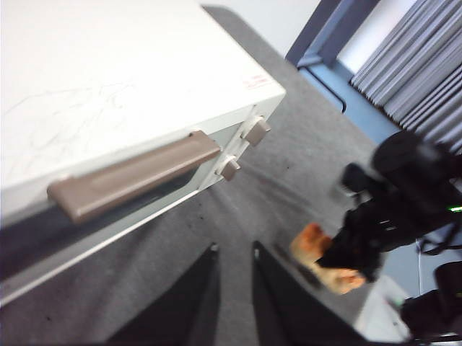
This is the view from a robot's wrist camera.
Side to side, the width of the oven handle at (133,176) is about 1.1 inches.
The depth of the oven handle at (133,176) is 8.8 inches.
